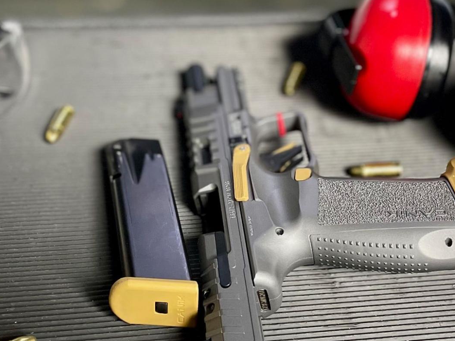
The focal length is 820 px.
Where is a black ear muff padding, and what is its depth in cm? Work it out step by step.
Position in the image: (436, 59)
Edge pixels: (425, 116), (445, 1)
Apparent size = √((445 − 425)² + (116 − 1)²) = 117 px
True size ≈ 6.7 cm
Distance from the camera = focal length × true size / apparent size = 820 × 6.7 / 117 = 47.0 cm
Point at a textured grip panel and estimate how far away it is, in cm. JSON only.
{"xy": [385, 202], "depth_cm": 43.5}
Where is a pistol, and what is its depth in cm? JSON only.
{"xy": [302, 223], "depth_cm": 43.0}
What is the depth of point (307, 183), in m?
0.443
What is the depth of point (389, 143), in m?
0.519
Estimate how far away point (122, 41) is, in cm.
57.2
